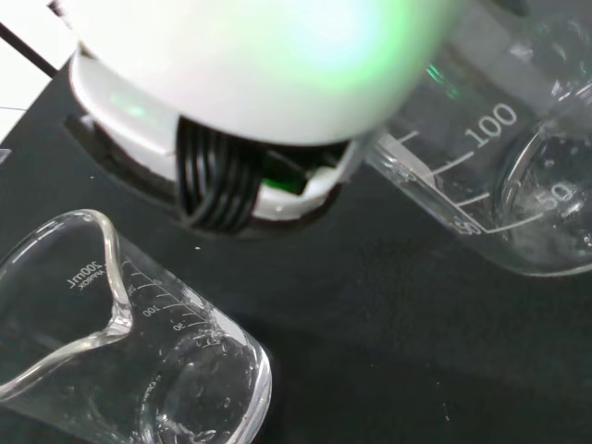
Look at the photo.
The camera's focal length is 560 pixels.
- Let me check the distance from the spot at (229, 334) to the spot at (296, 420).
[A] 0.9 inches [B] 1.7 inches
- B
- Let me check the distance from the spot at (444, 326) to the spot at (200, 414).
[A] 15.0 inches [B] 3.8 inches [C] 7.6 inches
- B
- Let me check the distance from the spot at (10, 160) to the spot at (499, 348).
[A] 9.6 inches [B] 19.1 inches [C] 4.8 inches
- B
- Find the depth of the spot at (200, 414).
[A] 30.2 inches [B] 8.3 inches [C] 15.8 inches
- B
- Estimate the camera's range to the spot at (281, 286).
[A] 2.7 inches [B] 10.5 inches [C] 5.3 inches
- B
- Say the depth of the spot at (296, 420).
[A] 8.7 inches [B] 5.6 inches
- A
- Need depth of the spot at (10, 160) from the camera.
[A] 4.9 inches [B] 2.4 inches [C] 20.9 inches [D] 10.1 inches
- C
